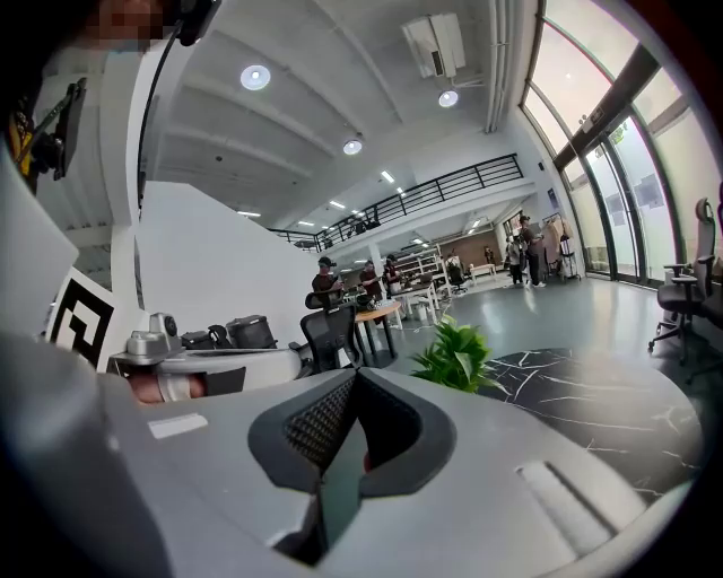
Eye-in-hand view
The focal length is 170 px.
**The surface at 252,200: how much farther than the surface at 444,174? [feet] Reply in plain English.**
Compared with the surface at 444,174, the surface at 252,200 is farther from the lens by 4.5 ft.

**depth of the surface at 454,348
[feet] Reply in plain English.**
From where the picture was taken, the surface at 454,348 is about 1.3 ft away.

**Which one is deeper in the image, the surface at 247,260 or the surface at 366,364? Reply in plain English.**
From the camera's viewpoint, the farther of the surface at 366,364 and the surface at 247,260 is the surface at 247,260.

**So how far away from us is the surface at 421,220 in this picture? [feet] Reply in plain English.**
The z-distance from the camera to the surface at 421,220 is 15.7 ft.

